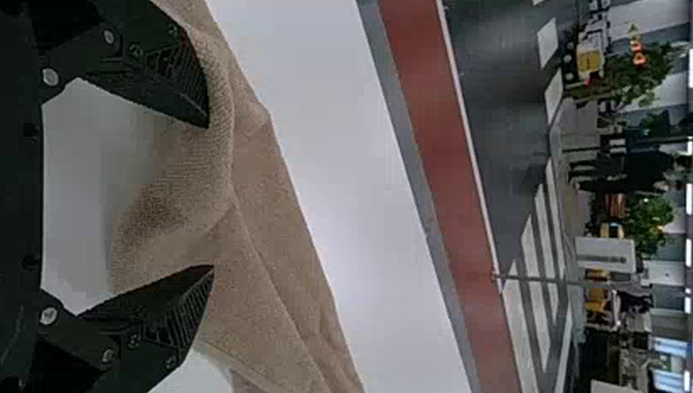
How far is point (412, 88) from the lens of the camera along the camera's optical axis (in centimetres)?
228.5

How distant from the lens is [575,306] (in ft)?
23.10

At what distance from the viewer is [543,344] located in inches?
195.73

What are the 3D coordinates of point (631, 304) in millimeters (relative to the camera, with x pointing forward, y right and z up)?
(8193, 6496, -2463)

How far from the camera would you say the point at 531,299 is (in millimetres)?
4524

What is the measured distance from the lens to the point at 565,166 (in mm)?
6650

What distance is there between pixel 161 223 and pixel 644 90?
9186 mm

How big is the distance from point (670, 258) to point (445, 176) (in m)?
12.16

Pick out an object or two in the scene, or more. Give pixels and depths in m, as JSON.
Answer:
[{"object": "white board", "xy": [596, 247], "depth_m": 6.429}]

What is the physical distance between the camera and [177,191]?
253mm

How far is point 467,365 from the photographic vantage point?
2821mm

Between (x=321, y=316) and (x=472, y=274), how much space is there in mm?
2875

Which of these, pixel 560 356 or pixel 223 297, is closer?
pixel 223 297

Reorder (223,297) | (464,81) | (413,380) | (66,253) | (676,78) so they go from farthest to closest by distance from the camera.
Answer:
1. (676,78)
2. (464,81)
3. (413,380)
4. (223,297)
5. (66,253)

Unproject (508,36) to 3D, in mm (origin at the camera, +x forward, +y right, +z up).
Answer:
(4198, 1881, 1864)

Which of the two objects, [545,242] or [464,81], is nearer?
[464,81]

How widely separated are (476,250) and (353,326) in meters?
2.86

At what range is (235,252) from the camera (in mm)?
290
